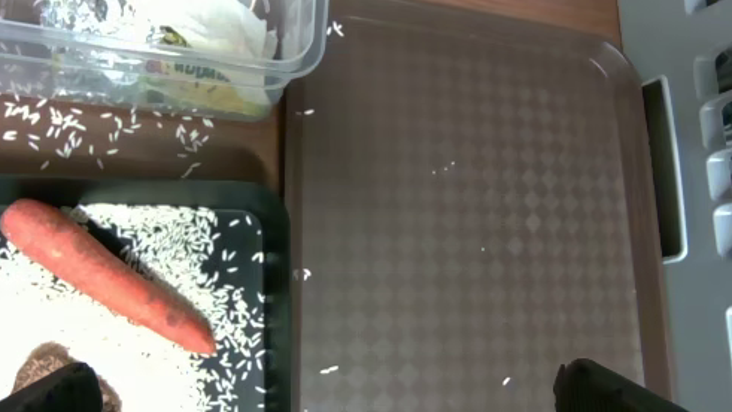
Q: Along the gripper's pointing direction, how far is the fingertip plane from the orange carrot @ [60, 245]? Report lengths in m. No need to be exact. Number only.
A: 0.15
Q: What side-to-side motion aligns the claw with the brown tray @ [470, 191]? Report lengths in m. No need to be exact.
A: 0.10 to the right
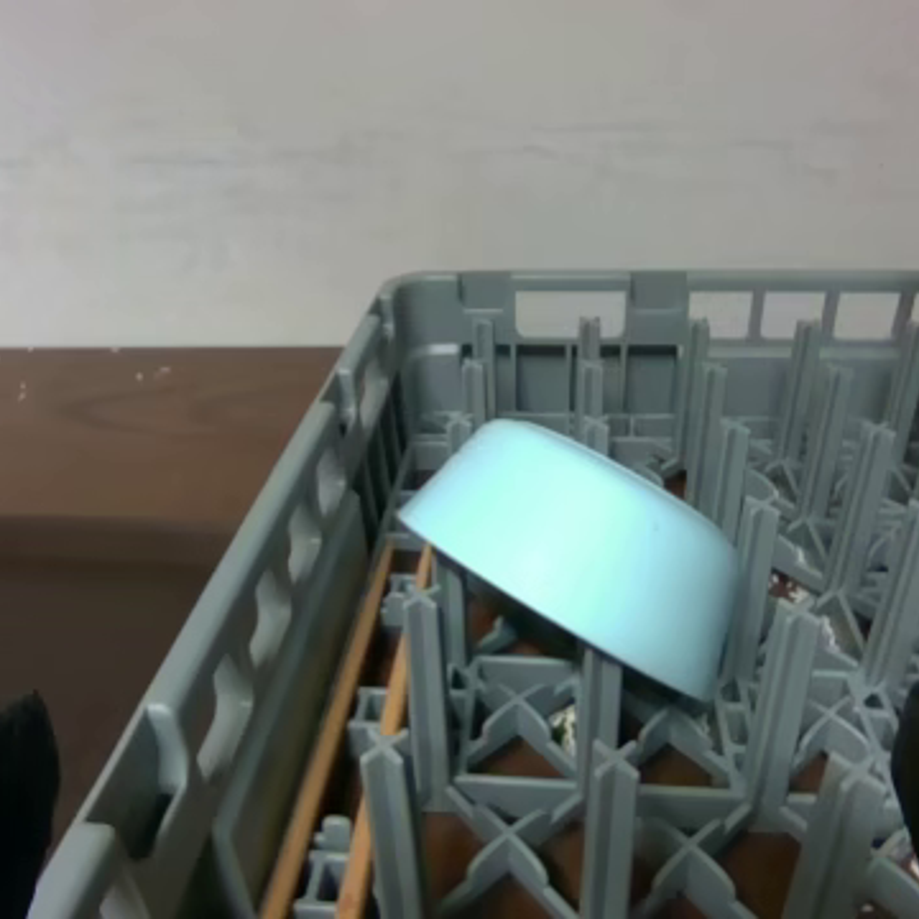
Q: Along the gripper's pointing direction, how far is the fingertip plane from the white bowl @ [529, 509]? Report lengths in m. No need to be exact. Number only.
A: 0.14
